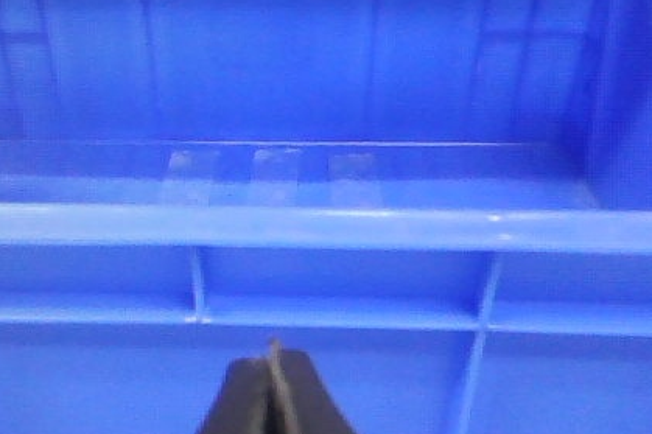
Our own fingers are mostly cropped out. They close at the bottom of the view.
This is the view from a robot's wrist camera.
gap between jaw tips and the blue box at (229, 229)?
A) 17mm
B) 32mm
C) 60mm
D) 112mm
C
